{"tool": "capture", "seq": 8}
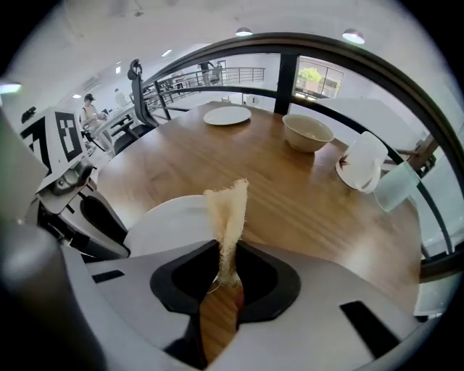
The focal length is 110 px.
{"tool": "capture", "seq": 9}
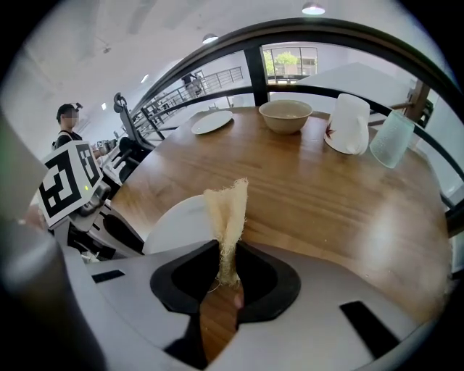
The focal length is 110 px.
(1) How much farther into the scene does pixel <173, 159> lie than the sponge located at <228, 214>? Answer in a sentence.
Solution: How much farther pixel <173, 159> is than the sponge located at <228, 214> from the camera: 7.5 in.
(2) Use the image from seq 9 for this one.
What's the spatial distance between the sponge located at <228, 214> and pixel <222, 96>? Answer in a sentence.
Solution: The sponge located at <228, 214> and pixel <222, 96> are 22.3 in apart.
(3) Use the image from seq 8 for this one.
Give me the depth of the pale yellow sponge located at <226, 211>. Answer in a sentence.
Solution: The camera's distance to the pale yellow sponge located at <226, 211> comes out to 4.2 in.
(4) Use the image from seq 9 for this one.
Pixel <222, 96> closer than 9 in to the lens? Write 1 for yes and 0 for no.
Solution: 0
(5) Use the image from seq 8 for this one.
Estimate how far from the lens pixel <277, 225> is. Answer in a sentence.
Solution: In camera coordinates, pixel <277, 225> has a depth of 5.4 in.
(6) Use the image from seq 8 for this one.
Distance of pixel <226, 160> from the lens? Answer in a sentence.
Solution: The camera sees pixel <226, 160> at a depth of 8.3 in.
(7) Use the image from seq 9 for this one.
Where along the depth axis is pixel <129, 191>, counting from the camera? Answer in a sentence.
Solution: Relative to the camera, pixel <129, 191> sits at a depth of 11.4 in.
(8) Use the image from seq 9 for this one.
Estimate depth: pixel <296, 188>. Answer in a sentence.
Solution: The camera sees pixel <296, 188> at a depth of 5.8 in.
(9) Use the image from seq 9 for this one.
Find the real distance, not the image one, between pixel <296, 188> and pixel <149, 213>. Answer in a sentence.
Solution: The direct distance between pixel <296, 188> and pixel <149, 213> works out to 11.2 in.
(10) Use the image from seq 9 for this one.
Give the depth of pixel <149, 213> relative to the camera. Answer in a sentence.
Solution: Pixel <149, 213> appears at a camera distance of 8.1 in.
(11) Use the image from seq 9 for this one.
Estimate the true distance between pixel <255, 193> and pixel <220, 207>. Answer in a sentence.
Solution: The 3D distance between pixel <255, 193> and pixel <220, 207> comes to 2.9 in.
